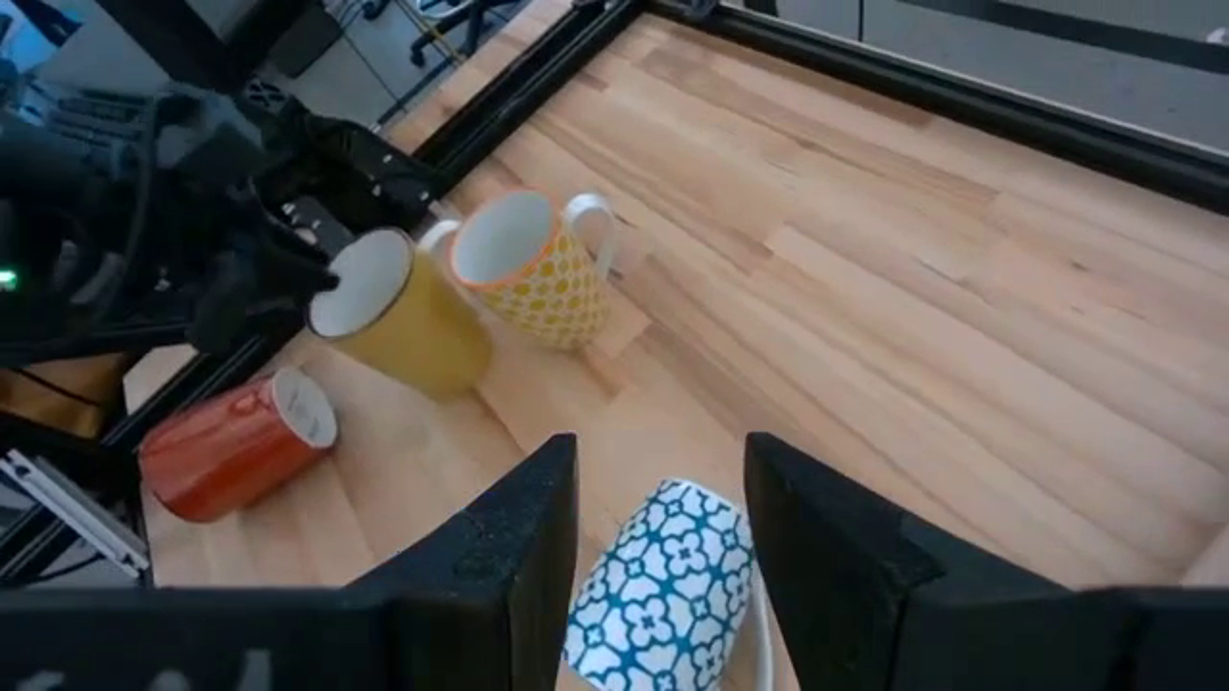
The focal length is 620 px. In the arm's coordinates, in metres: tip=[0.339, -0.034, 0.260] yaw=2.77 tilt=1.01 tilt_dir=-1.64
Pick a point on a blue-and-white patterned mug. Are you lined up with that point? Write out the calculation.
Blue-and-white patterned mug: at (663, 563)
Going straight down, the gripper lands at: (855, 653)
Gap right in the image: about -0.071 m
Gap up in the image: about 0.034 m
Image right, in the arm's axes = (cos(yaw), sin(yaw)) = (cos(2.77), sin(2.77)) = (-0.932, 0.363)
Image up, in the arm's axes = (-sin(yaw), cos(yaw)) = (-0.363, -0.932)
Move = gap right * image right + gap up * image up = -0.071 * (-0.932, 0.363) + 0.034 * (-0.363, -0.932) = (0.054, -0.057) m
Goal = tip + move = (0.339, -0.034) + (0.054, -0.057) = (0.393, -0.091) m
Distance to move = sqrt(0.054^2 + (-0.057)^2) = 0.079 m
Lined up (within 0.02 m)? 0.079 >= 0.02, so no
